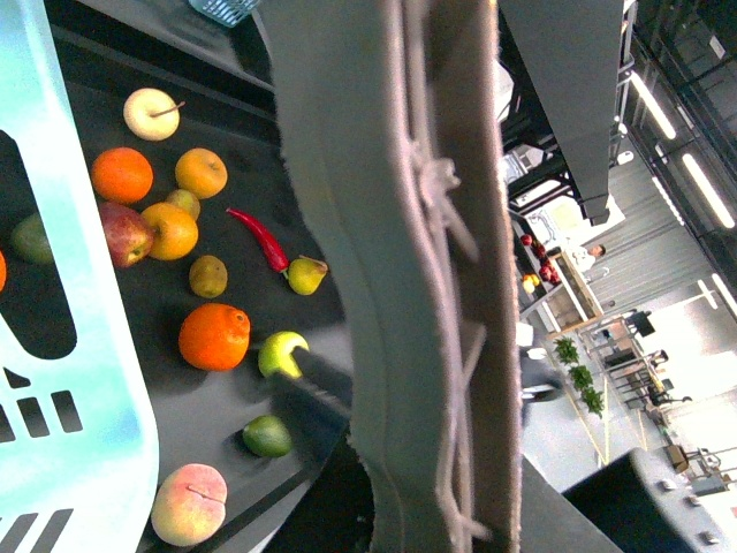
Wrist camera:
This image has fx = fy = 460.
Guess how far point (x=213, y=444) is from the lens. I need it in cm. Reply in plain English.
From the viewpoint of this photo, point (x=213, y=444) is 60.9 cm away.
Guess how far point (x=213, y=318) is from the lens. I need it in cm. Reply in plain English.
From the viewpoint of this photo, point (x=213, y=318) is 61.2 cm away.
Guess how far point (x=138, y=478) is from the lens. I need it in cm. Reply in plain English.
From the viewpoint of this photo, point (x=138, y=478) is 22.0 cm away.
